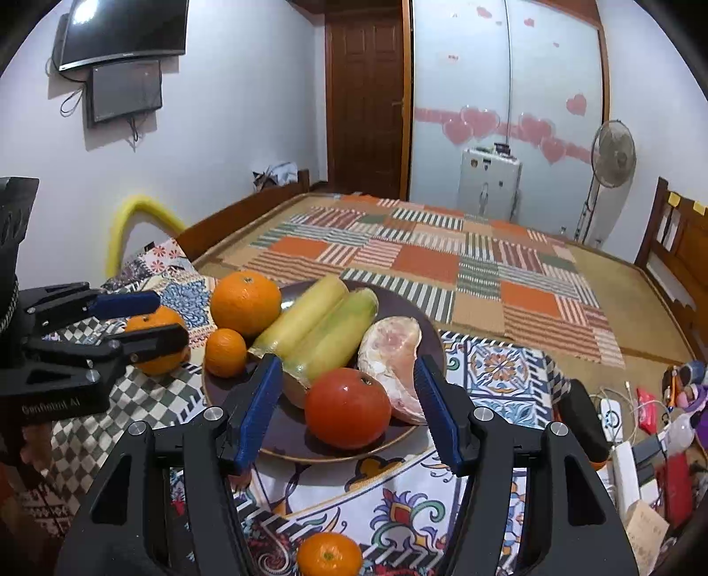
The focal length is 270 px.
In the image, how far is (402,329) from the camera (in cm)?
22.2

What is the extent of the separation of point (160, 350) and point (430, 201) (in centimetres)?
209.4

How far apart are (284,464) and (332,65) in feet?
9.84

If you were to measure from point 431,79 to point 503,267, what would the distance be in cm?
157.7

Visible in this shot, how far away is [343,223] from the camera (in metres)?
1.00

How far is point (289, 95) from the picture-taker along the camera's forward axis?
185.9 centimetres

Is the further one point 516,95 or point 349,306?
point 516,95

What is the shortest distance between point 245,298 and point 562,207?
2.20m

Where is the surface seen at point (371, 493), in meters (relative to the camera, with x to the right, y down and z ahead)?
(0.016, 0.125, 0.139)

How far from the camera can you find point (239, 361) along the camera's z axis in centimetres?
18.8

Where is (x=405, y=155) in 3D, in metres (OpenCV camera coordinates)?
(0.428, -1.005, 1.771)

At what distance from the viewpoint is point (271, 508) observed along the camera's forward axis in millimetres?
126

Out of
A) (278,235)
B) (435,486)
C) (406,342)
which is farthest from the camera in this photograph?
(278,235)

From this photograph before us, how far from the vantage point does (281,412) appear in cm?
17.9

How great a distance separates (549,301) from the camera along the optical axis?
59.7cm

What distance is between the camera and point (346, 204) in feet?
3.90

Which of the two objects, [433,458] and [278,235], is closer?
[433,458]
